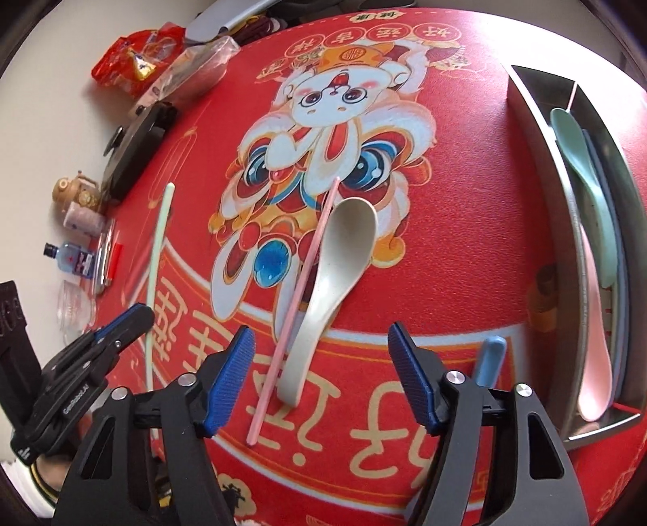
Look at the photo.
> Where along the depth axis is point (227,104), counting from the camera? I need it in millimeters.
about 320 mm
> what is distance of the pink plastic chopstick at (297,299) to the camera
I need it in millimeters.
about 178 mm
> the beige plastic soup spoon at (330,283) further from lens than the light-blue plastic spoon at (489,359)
yes
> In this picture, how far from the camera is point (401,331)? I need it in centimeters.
about 10.0 cm
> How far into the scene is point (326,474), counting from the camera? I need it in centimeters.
about 13.4 cm
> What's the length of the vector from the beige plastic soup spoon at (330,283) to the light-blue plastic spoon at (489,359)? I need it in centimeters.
about 10.9 cm
